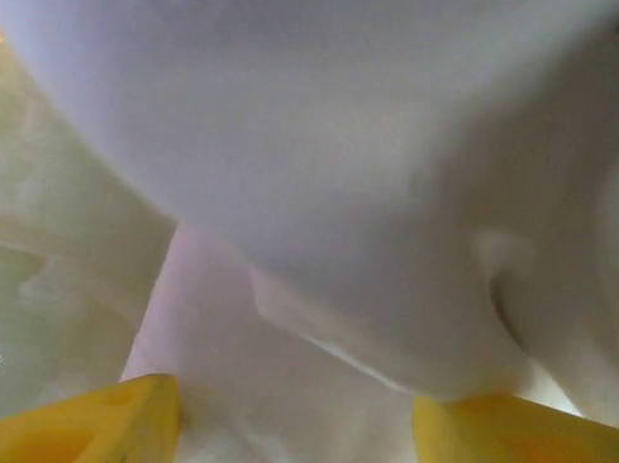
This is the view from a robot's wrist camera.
Query: From the camera's viewpoint, is point (94, 444) closer in than point (574, 230)?
Result: yes
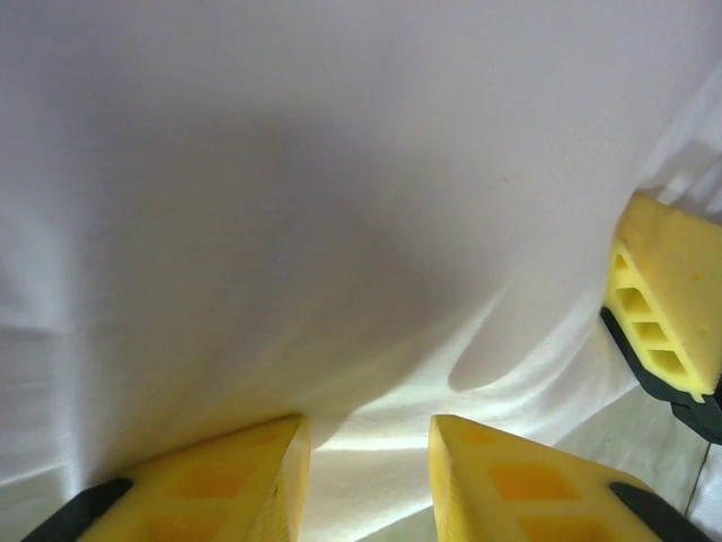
Query: From the camera's viewpoint, is point (637, 360) closer in than point (436, 227)?
Result: no
